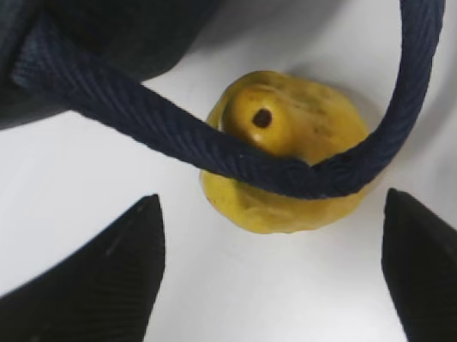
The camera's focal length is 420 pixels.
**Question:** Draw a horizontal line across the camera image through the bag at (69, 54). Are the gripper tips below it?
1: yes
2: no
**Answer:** 1: yes

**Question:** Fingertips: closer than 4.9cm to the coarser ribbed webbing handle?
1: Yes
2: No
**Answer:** 2: No

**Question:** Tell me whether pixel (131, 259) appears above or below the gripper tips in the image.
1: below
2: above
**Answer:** 1: below

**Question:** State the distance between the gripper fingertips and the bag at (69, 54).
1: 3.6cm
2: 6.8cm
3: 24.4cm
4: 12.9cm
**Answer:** 2: 6.8cm

